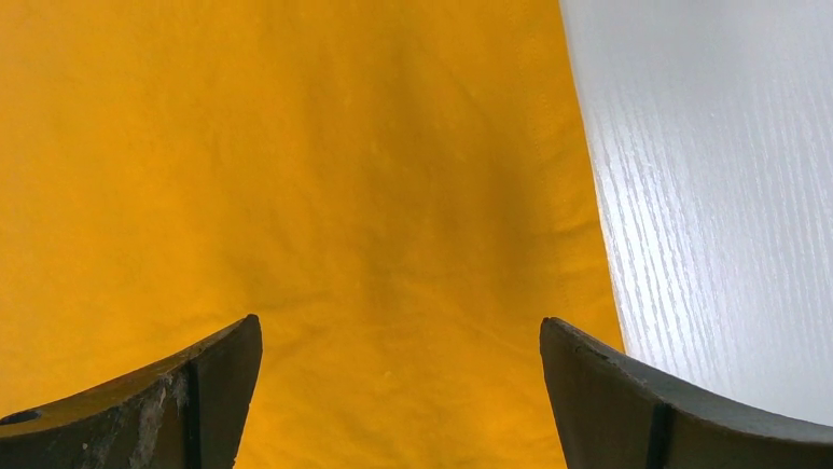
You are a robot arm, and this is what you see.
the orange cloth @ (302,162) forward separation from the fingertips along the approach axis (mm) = 102
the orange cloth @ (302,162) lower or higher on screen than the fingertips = higher
